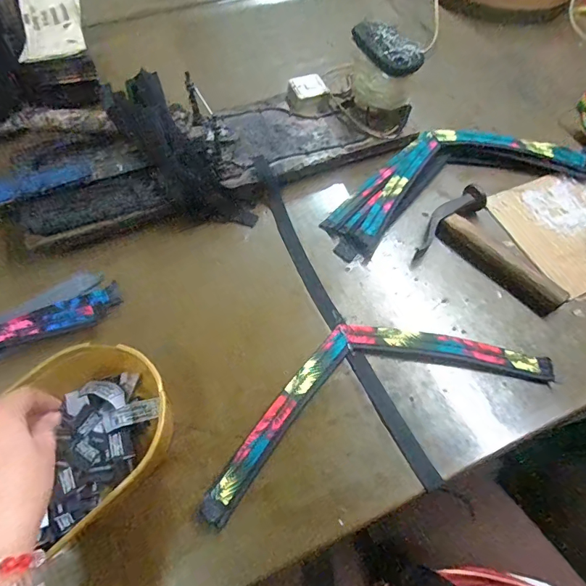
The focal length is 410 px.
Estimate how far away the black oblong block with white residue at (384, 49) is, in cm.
49.5
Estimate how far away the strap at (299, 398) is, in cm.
40.4
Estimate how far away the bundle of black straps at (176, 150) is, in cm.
48.5
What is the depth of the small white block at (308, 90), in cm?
56.9
